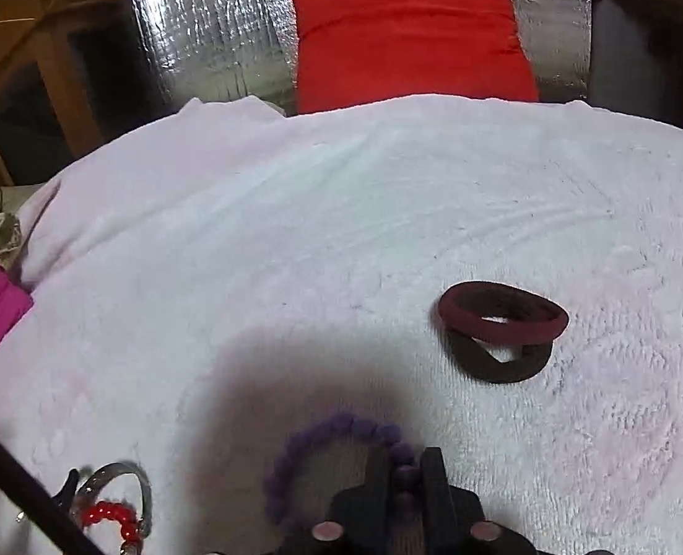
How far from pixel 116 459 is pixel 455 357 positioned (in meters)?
0.175

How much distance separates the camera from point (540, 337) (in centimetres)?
12.5

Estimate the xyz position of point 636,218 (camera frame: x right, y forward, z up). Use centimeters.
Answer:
(19.0, 19.7, 5.1)

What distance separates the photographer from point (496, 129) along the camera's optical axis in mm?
351

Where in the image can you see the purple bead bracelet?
(326,449)

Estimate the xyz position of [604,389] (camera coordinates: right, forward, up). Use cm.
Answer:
(10.2, 11.7, -4.0)

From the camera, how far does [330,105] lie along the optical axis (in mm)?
571

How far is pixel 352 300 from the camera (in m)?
0.187

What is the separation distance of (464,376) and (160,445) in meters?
0.143

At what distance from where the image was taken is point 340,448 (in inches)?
5.11

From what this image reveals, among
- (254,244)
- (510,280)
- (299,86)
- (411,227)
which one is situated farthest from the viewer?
(299,86)

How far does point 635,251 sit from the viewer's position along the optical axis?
0.566 ft

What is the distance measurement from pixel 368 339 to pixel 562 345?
0.279 ft

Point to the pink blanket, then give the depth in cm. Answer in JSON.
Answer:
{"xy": [642, 294], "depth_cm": 14.7}

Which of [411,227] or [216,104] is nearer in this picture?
[411,227]

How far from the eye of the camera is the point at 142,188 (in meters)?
0.421

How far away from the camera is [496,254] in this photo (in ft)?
0.622

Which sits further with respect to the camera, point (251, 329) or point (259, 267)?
point (259, 267)

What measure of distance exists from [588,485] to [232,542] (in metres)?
0.130
